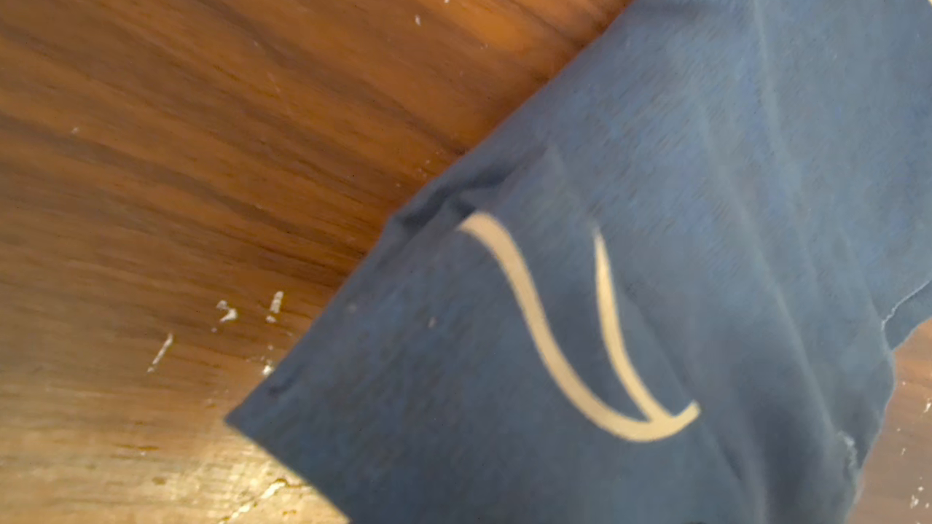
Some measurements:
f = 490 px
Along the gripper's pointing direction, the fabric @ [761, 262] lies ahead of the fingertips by 9.4 cm.
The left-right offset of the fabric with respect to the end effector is 8.9 cm right.
